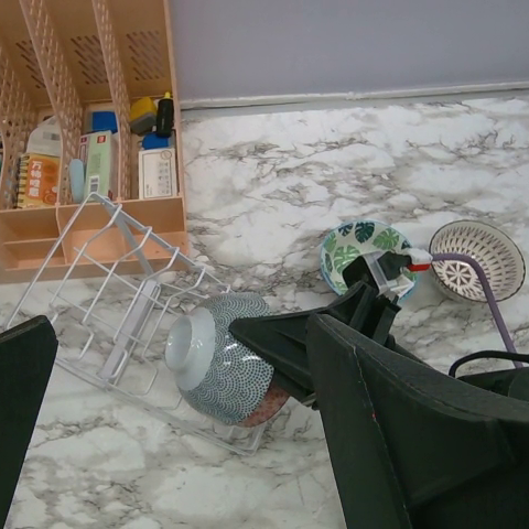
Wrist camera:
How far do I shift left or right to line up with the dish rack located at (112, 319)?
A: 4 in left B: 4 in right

A

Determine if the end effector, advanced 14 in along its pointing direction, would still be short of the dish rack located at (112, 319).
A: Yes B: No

B

